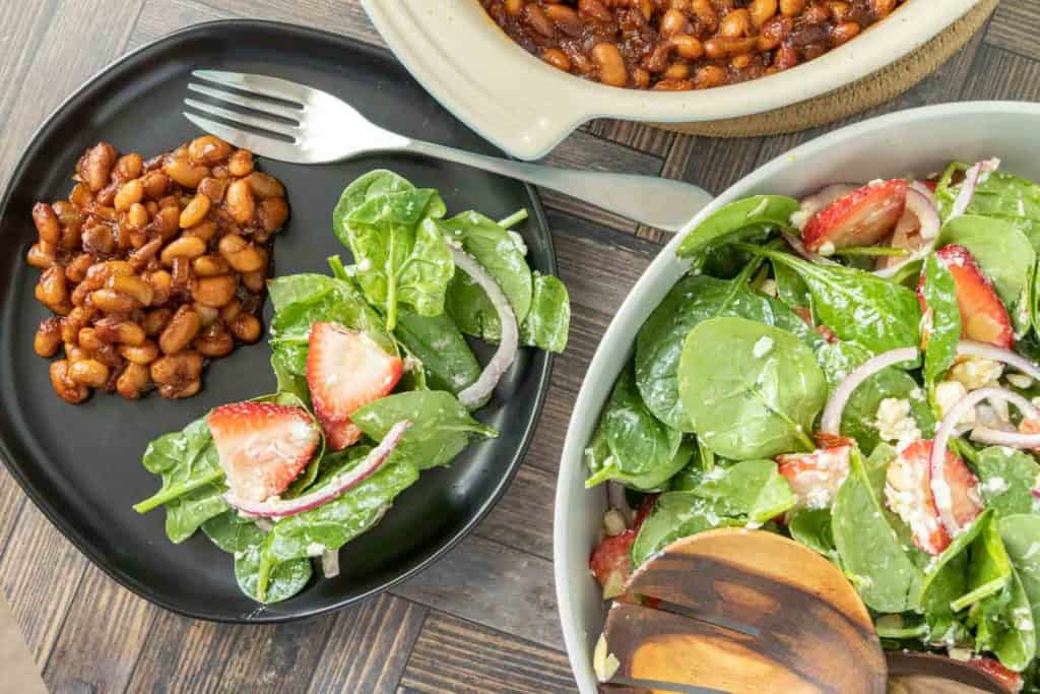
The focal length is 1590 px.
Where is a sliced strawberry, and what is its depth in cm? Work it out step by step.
Location: (346, 378)
Opposite edges: (339, 449), (349, 330)
Apparent size = √((349 − 339)² + (449 − 330)²) = 119 px
Actual size ≈ 4.4 cm
Depth = focal length × actual size / apparent size = 1590 × 4.4 / 119 = 58.8 cm
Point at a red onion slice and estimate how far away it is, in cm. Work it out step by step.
Location: (326, 490)
Opposite edges: (245, 513), (410, 424)
Apparent size = √((410 − 245)² + (513 − 424)²) = 187 px
Actual size ≈ 6.8 cm
Depth = focal length × actual size / apparent size = 1590 × 6.8 / 187 = 57.8 cm
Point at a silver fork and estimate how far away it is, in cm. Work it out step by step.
Location: (354, 136)
Opposite edges: (188, 99), (700, 207)
Apparent size = √((700 − 188)² + (207 − 99)²) = 523 px
Actual size ≈ 19.8 cm
Depth = focal length × actual size / apparent size = 1590 × 19.8 / 523 = 60.2 cm
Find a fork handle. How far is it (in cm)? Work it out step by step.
Location: (592, 185)
Opposite edges: (402, 145), (700, 208)
Apparent size = √((700 − 402)² + (208 − 145)²) = 305 px
Actual size ≈ 11.3 cm
Depth = focal length × actual size / apparent size = 1590 × 11.3 / 305 = 58.9 cm
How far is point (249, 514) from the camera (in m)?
0.585
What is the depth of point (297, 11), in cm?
62.3
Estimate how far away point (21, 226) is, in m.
0.617
